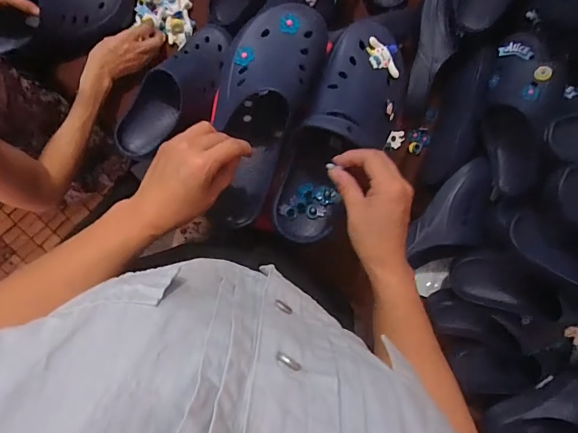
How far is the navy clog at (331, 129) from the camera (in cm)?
51.6
